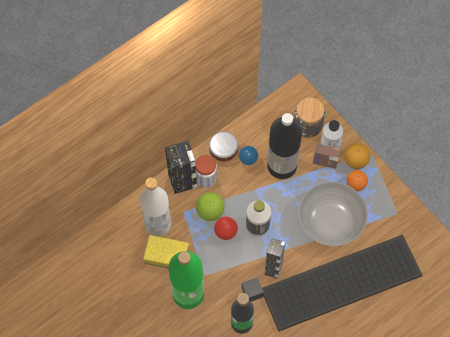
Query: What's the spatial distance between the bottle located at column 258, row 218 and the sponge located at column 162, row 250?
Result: As the crow flies, the bottle located at column 258, row 218 to the sponge located at column 162, row 250 is 0.29 m.
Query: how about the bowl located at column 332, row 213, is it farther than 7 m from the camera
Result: No
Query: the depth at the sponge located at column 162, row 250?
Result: Along the camera's viewing axis, the sponge located at column 162, row 250 is 3.06 m out.
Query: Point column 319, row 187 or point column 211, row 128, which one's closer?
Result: When point column 211, row 128 and point column 319, row 187 are compared by distance to the camera, the closer is point column 319, row 187.
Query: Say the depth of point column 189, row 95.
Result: From the look of it, point column 189, row 95 is 3.44 m from the camera.
